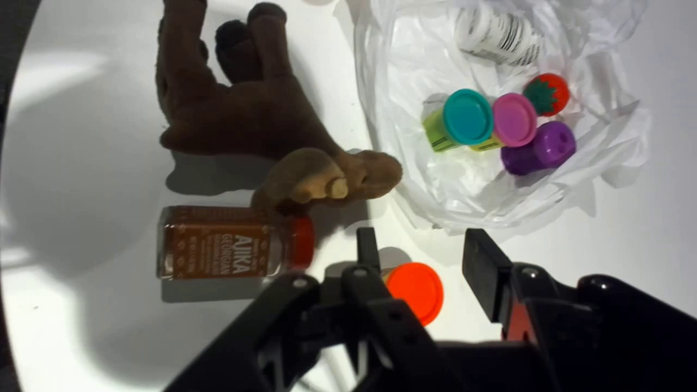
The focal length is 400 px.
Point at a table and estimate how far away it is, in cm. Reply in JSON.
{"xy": [664, 228], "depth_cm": 52.7}
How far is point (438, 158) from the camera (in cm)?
39.6
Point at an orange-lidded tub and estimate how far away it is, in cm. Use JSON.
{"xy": [418, 294], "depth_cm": 31.9}
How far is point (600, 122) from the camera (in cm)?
42.4
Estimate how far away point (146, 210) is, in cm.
30.4
